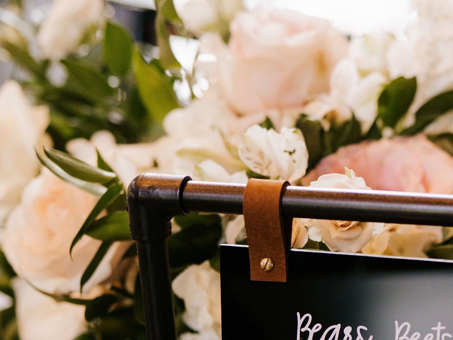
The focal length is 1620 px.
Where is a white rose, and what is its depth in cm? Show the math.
Location: (275, 60)
Edge pixels: (216, 78), (345, 39)
Size in the image = √((345 - 216)² + (78 - 39)²) = 135 px
Physical size ≈ 8.2 cm
Depth = focal length · physical size / size in the image = 1620 · 8.2 / 135 = 98.4 cm
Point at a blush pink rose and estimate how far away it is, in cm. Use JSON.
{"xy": [397, 166], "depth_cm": 95.0}
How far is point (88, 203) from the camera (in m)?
0.941
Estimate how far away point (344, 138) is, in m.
0.984
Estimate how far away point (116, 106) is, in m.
1.109
